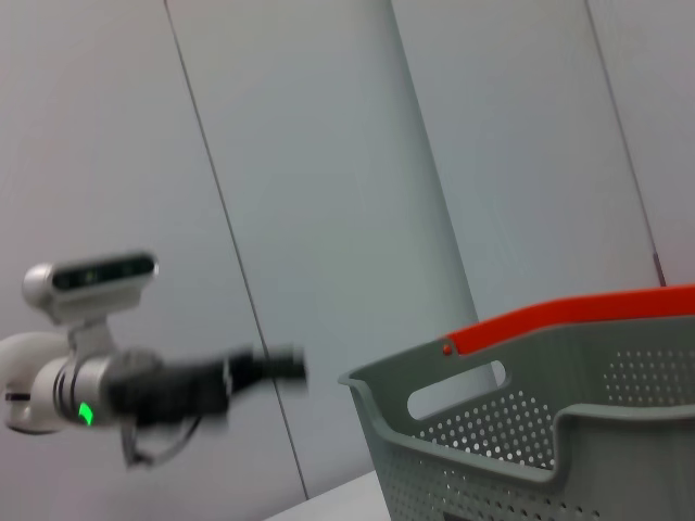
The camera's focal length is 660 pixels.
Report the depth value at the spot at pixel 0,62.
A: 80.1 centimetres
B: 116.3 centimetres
A
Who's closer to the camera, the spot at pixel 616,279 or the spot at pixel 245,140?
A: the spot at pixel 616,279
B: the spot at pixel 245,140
A
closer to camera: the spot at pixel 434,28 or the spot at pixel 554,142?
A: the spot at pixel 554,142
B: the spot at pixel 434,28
A
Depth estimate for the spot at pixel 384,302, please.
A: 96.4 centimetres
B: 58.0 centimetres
A
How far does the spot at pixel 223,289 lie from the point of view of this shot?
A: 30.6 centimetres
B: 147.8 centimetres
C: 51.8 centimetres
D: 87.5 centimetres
D
